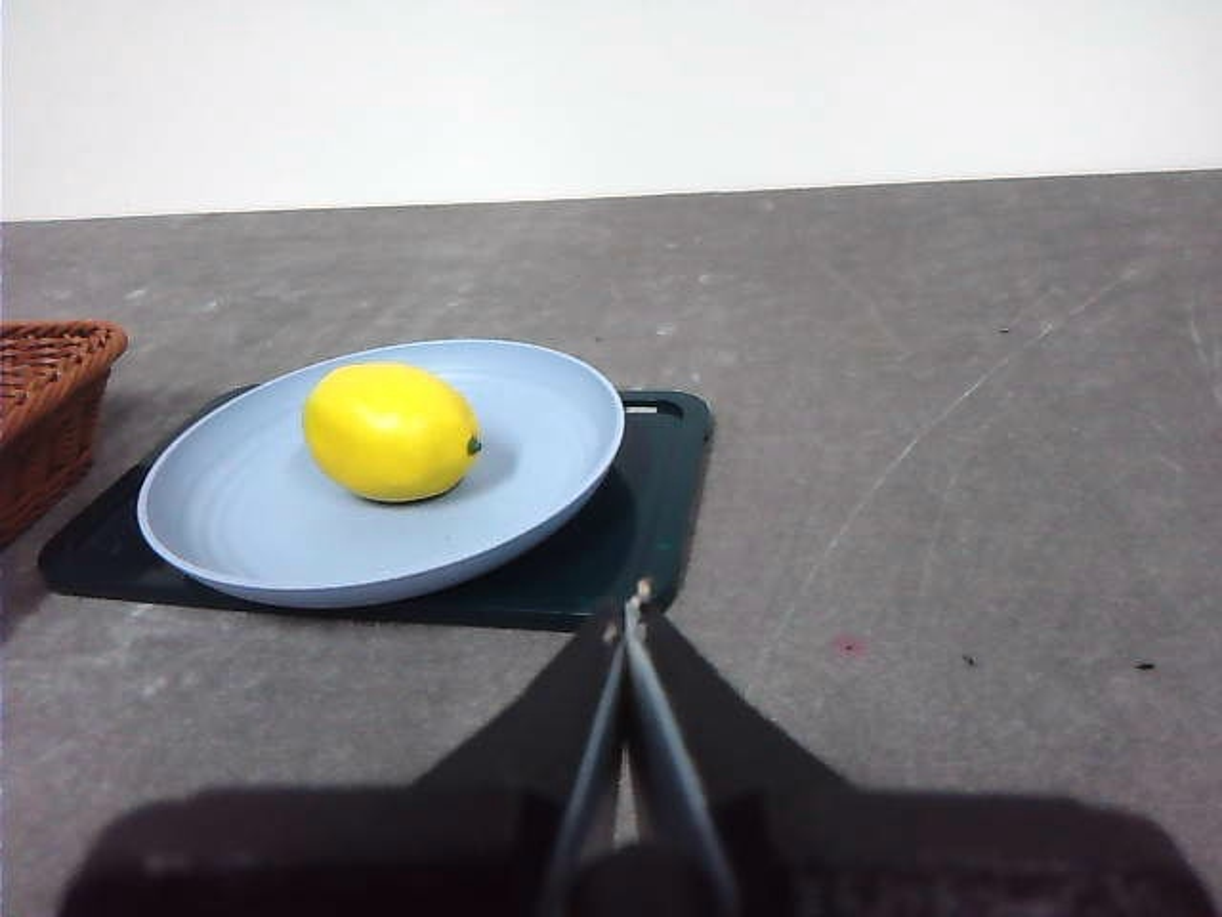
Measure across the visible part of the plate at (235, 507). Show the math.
True span: about 19.0 cm
Opposite edges: (142, 528), (623, 422)
Span in pixels = sqrt((623 - 142)^2 + (528 - 422)^2) = 493 px
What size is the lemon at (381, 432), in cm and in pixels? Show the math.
True span: about 7.1 cm
Opposite edges: (304, 432), (478, 432)
Span in pixels = 478 - 304 = 174 px
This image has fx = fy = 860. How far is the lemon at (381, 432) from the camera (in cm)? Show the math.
Distance from the camera = focal length * true span / span in pixels = 860 * 7.1 / 174 = 35.1 cm
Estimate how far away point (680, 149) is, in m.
0.734
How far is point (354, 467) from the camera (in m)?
0.344
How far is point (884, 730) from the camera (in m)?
0.260
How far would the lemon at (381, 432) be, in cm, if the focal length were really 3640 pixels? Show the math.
Distance from the camera = focal length * true span / span in pixels = 3640 * 7.1 / 174 = 148.5 cm
